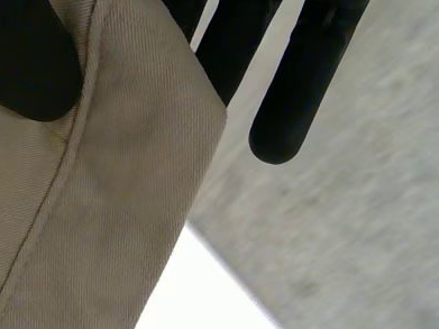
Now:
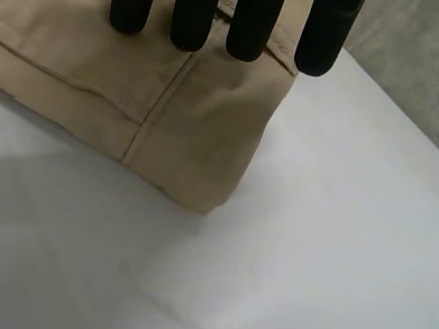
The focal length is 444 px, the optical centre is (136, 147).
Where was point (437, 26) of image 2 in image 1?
[237, 200]
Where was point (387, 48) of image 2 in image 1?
[208, 214]
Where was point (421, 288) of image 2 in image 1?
out of view
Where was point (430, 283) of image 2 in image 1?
out of view
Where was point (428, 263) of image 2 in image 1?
out of view
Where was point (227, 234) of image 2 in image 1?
out of view
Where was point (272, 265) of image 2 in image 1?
out of view
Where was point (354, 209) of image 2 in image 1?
out of view
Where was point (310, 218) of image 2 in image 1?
out of view
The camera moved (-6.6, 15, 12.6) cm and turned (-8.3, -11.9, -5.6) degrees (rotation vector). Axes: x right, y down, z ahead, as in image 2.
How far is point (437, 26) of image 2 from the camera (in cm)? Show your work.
Same point in image 1: (237, 200)
Lens distortion: small
Corrected for the turn = (237, 200) rotated by (8.3, 11.9, 5.6) degrees = (336, 152)
Parallax in y = 152 - 26 = 126 px
Pixels from centre = 152 - 147 = 5 px
Depth = (focal length × move down - pixels from centre × move ahead) / parallax = (444 × 15 - 5 × 12.6) / 126 = (6660 - 63) / 126 = 6597 / 126 = 52.4 cm
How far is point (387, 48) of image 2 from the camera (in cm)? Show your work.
Same point in image 1: (208, 214)
Lens distortion: small
Corrected for the turn = (208, 214) rotated by (8.3, 11.9, 5.6) degrees = (302, 163)
Parallax in y = 163 - 48 = 115 px
Pixels from centre = 163 - 147 = 16 px
Depth = (focal length × move down - pixels from centre × move ahead) / parallax = (444 × 15 - 16 × 12.6) / 115 = (6660 - 201.6) / 115 = 6458.4 / 115 = 56.2 cm
